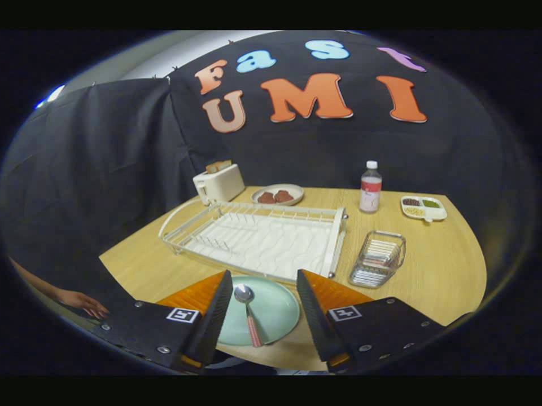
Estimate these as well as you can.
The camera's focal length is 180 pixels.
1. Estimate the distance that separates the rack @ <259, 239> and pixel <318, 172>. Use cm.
42.7 cm.
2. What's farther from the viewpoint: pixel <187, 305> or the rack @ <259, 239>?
The rack @ <259, 239>.
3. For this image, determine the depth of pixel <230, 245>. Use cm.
47.3 cm.
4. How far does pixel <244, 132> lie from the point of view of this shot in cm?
81.7 cm.
